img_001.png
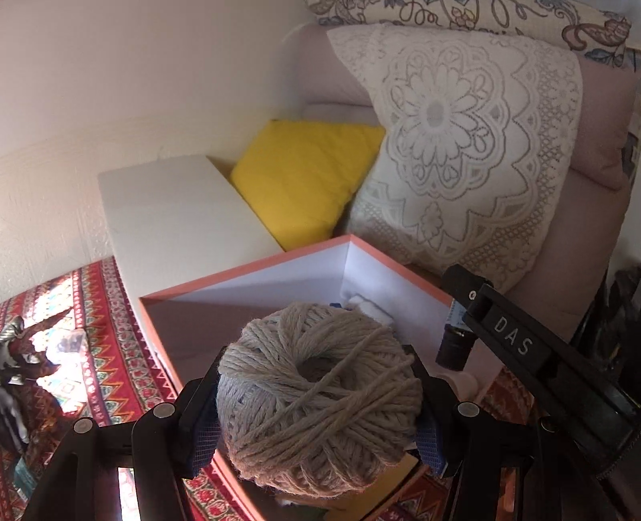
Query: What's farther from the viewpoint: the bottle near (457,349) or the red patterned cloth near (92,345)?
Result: the red patterned cloth
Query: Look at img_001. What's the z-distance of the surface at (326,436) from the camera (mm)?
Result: around 67 mm
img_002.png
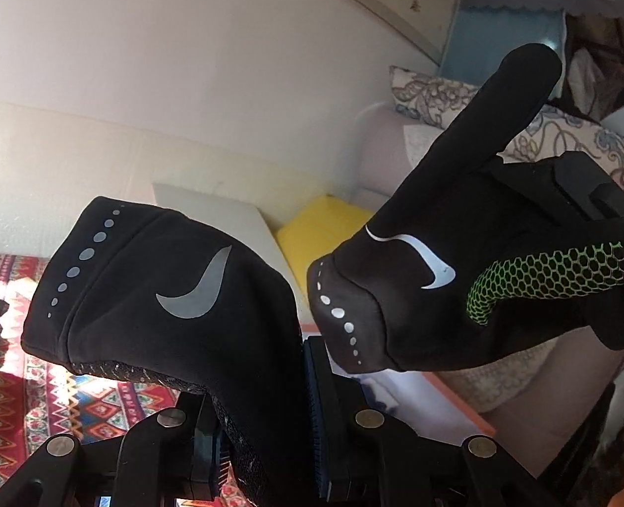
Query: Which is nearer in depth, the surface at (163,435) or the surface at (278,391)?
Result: the surface at (163,435)
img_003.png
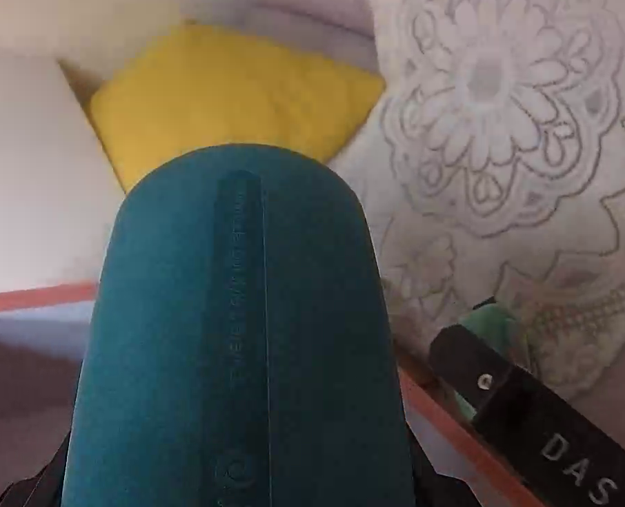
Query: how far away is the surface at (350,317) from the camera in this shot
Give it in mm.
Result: around 100 mm
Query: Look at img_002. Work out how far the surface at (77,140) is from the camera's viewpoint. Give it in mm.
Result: around 621 mm
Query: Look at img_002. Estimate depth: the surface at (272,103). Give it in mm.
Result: around 875 mm
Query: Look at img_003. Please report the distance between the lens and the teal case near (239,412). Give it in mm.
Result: around 80 mm
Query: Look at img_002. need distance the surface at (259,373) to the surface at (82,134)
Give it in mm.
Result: around 817 mm
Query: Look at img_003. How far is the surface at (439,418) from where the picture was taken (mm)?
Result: around 340 mm
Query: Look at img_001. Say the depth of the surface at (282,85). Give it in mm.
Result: around 724 mm
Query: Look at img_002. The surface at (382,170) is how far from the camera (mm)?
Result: around 965 mm
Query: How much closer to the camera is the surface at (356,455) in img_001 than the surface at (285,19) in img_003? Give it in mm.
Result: 654 mm
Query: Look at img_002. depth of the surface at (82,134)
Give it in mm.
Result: around 622 mm
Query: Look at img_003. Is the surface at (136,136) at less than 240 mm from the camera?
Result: no
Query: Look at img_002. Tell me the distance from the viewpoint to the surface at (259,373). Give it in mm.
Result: around 90 mm
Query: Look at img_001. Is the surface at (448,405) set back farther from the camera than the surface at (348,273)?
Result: no
